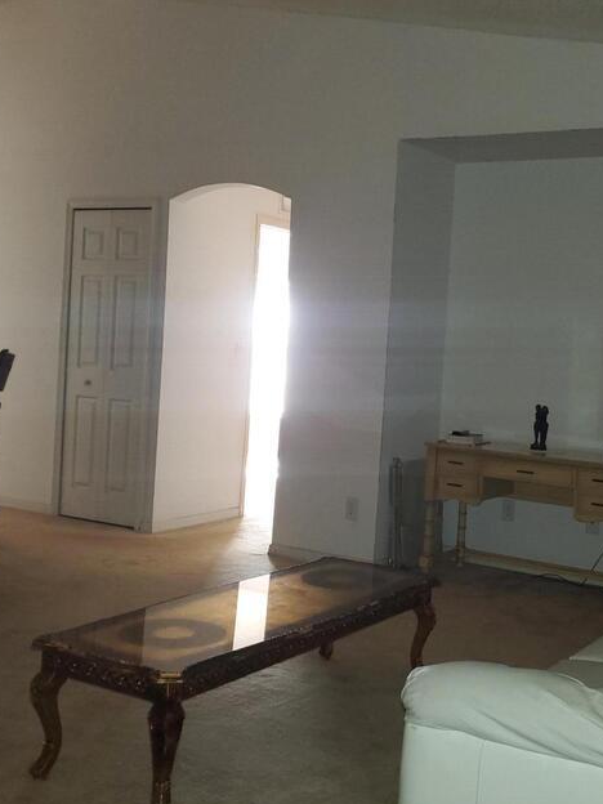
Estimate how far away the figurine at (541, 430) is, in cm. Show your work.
Edges: (543, 404), (538, 450)
True size: about 26.3 cm
Size in the image = sqrt((543 - 538)^2 + (450 - 404)^2) = 46 px
Focal length: about 990 px
Distance from the camera = focal length * true size / size in the image = 990 * 26.3 / 46 = 566.0 cm
